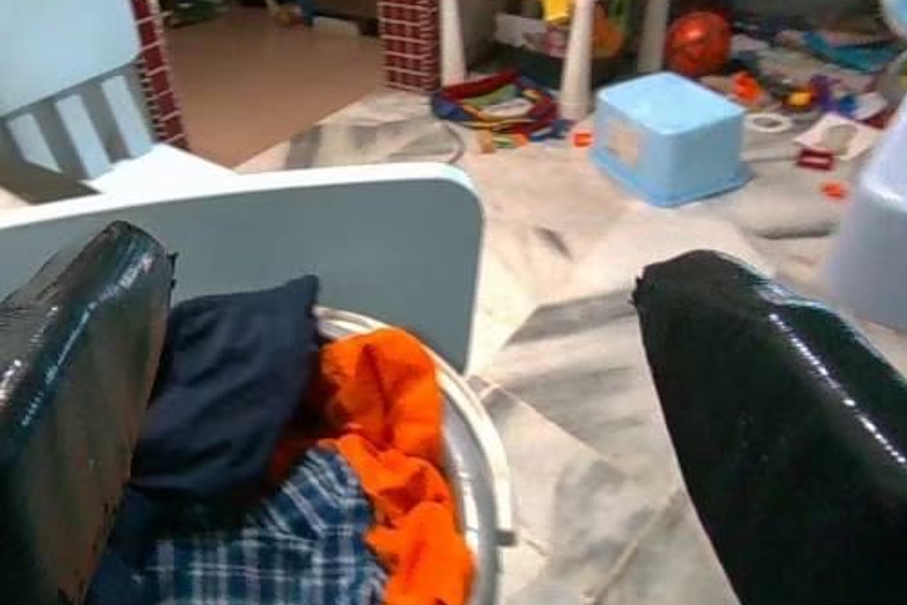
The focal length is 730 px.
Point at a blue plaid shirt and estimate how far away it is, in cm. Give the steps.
Pixel: (281, 589)
Opposite edges: (158, 544), (383, 572)
Size in pixels = √((383 − 158)² + (572 − 544)²) = 227 px
Actual size ≈ 10.9 cm
Distance from the camera = focal length × actual size / size in pixels = 730 × 10.9 / 227 = 35.1 cm
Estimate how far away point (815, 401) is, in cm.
6.6
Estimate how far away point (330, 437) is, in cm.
42.3
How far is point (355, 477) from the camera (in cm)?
38.8
